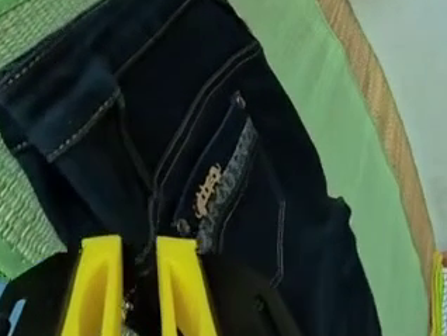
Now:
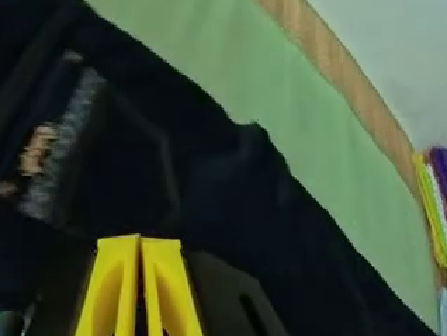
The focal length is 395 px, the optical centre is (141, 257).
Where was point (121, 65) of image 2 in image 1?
[272, 122]
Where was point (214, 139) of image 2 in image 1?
[315, 210]
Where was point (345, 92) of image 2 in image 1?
[399, 179]
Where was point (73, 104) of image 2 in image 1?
[237, 152]
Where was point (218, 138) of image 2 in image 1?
[317, 209]
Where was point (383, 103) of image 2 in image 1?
[423, 196]
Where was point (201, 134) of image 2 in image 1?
[307, 200]
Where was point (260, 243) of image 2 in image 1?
[325, 313]
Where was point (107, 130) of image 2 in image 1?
[249, 179]
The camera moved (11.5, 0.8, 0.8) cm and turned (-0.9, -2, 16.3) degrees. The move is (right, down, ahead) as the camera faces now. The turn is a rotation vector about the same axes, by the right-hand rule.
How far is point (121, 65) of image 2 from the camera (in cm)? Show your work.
In image 1: (272, 122)
Lens distortion: too large to triangulate
Depth: about 34.5 cm
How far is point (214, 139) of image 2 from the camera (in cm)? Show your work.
In image 1: (315, 210)
Lens distortion: too large to triangulate
Depth: about 43.2 cm
